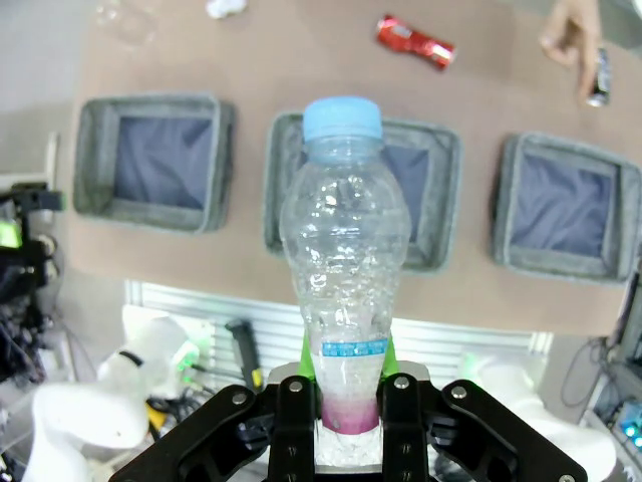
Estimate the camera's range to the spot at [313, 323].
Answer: 11.6 centimeters.
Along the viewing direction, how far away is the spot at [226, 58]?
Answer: 57.4 centimeters.
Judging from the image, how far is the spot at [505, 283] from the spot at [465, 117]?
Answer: 29.7 centimeters.
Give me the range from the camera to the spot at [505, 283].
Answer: 60.1 centimeters.
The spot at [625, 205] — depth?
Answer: 49.7 centimeters.
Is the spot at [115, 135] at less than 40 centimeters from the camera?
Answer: Nope.
